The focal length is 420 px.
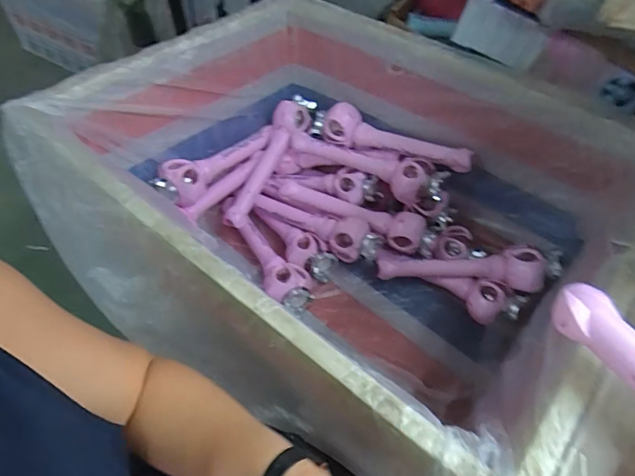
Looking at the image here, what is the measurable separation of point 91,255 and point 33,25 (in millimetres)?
1732

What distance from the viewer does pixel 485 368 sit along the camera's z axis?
2.606ft

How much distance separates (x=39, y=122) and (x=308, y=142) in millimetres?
530

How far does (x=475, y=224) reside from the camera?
3.071 feet

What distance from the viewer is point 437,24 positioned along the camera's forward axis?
2.671 feet

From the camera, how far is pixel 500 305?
0.824m

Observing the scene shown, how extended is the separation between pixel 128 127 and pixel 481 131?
0.641 metres

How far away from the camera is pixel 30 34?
1.837m

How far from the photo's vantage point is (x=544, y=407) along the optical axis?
1.210ft

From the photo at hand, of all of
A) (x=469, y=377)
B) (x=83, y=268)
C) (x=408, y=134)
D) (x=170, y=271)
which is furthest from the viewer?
(x=408, y=134)

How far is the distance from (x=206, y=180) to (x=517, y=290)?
692 mm

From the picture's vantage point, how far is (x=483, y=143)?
79.4cm

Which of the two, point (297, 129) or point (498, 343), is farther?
point (297, 129)

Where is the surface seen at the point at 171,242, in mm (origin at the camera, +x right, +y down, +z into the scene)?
(-165, 6, 482)

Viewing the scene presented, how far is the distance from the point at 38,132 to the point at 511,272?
804 millimetres

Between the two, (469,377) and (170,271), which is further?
(469,377)

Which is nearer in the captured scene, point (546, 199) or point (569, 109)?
point (569, 109)

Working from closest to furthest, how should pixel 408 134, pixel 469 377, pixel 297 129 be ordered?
pixel 469 377 < pixel 408 134 < pixel 297 129

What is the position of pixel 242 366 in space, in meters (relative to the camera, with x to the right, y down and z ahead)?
(-0.092, 0.160, 0.517)

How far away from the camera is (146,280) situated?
0.542m

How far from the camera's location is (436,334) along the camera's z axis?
85.2cm

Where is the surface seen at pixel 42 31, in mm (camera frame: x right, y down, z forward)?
(-1111, -831, 1759)

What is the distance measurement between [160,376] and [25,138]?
1.462ft
